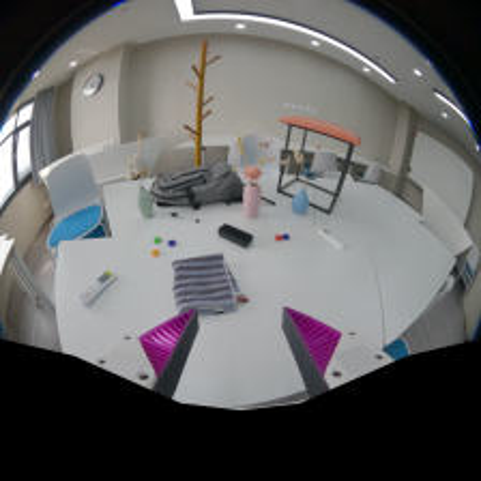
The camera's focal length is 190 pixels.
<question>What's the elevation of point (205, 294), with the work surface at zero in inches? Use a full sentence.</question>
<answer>Point (205, 294) is 1.1 in above the work surface.</answer>
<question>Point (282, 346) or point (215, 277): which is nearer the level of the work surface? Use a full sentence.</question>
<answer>The one that's lower is point (282, 346).</answer>
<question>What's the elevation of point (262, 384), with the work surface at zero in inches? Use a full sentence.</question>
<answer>Relative to the work surface, the height of point (262, 384) is 0.0 in.</answer>
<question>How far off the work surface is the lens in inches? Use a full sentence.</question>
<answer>The lens's height over the work surface is 18.1 in.</answer>
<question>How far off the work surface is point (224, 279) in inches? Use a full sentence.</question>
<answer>Measured up from the work surface, point (224, 279) is at 0.7 in.</answer>
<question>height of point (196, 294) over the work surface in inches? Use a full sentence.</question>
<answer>Point (196, 294) is 1.2 in above the work surface.</answer>
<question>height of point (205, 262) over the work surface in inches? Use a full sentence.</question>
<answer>Measured up from the work surface, point (205, 262) is at 1.3 in.</answer>
